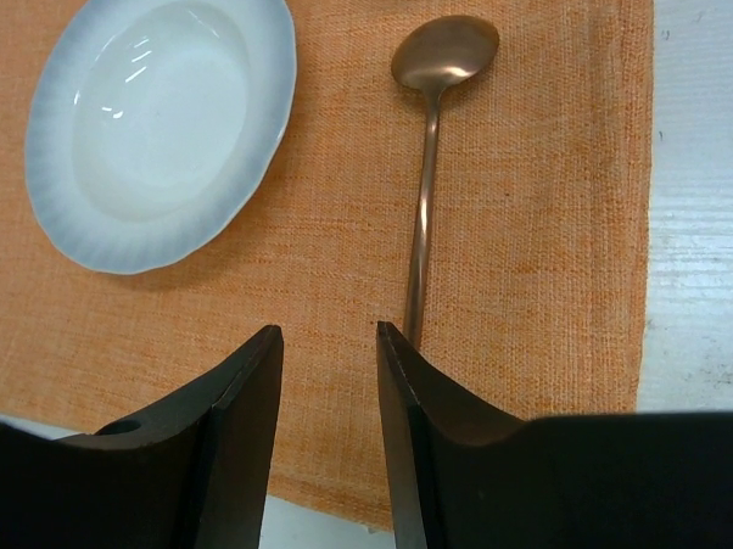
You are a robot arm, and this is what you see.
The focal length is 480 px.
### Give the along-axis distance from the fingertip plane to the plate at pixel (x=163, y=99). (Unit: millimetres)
180 millimetres

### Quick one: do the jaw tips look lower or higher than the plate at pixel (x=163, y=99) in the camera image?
Lower

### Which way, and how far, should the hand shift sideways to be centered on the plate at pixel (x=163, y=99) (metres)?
Left by 0.101 metres

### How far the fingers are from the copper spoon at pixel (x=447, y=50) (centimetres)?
13.9 centimetres

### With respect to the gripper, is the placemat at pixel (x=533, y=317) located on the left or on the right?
Right

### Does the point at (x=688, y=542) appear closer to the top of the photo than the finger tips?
No

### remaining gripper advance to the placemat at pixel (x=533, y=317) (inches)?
1.0 inches

